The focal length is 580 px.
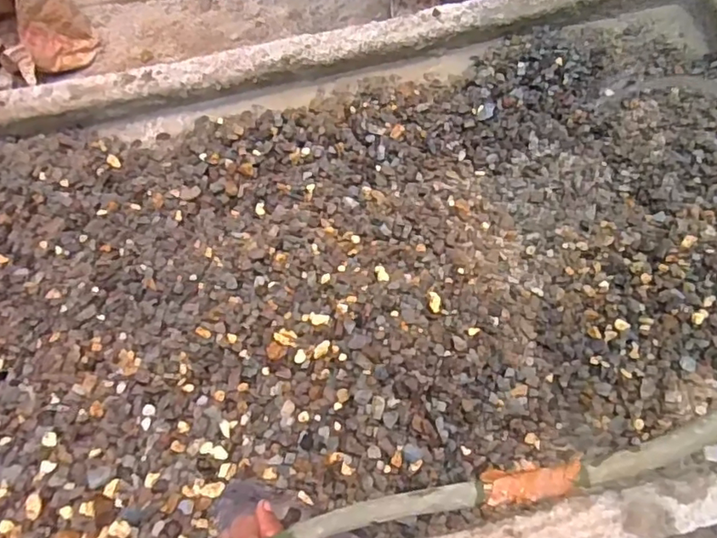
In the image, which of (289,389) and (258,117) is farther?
(258,117)

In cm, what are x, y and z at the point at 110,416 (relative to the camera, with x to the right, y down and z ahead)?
(-44.8, 26.5, 113.5)

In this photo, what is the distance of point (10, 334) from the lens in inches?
47.20

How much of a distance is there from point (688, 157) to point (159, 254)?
1.108 metres

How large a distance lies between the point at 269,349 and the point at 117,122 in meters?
0.663

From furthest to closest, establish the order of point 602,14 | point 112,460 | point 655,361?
point 602,14 → point 112,460 → point 655,361

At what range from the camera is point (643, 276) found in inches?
41.59

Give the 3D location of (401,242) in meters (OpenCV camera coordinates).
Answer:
(0.091, -0.056, 1.173)

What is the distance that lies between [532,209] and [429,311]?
12.21 inches

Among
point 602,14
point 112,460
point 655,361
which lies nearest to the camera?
point 655,361

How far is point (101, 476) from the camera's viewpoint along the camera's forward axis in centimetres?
108.7

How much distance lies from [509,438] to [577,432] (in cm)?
12.4

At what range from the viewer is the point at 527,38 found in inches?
49.04

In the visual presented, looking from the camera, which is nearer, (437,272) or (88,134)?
(437,272)

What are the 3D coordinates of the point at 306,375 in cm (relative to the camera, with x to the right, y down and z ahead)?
(-9.4, 19.8, 112.4)

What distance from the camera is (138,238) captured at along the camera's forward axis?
4.119 ft

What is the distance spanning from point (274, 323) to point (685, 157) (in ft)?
2.944

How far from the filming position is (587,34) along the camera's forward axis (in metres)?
1.268

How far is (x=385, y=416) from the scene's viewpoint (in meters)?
1.051

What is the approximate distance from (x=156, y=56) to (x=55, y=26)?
0.800ft

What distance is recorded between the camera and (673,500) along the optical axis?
2.994 ft

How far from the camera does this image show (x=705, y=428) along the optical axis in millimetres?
394

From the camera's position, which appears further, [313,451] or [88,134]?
[88,134]
